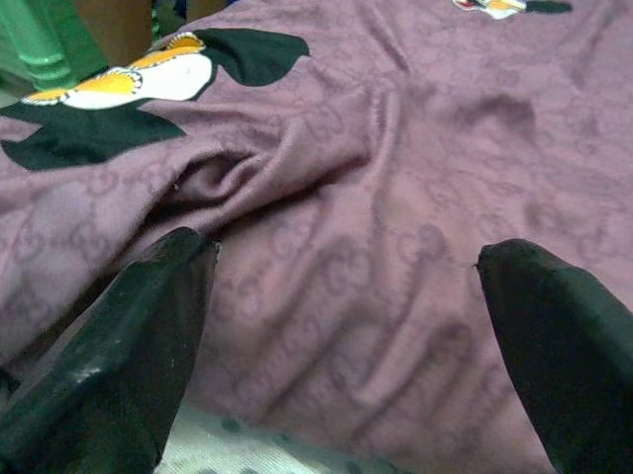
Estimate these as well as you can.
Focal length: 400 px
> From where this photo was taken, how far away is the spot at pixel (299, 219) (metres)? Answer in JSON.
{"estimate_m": 0.121}
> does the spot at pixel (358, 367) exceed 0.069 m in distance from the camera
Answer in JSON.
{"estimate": true}
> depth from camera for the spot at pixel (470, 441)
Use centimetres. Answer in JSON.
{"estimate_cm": 12.8}
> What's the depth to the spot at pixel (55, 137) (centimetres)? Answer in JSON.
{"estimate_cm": 21.0}
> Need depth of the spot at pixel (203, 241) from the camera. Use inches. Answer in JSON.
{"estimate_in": 3.6}
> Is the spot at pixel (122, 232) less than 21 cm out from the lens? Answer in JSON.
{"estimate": true}
